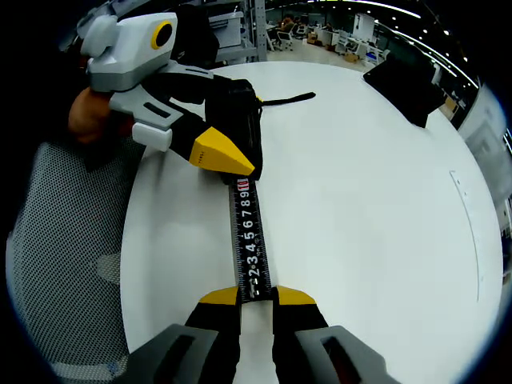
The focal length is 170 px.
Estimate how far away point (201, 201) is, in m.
0.168
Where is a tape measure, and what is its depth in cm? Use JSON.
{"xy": [248, 238], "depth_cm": 12.2}
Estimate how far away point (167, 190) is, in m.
0.178
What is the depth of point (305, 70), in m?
0.318
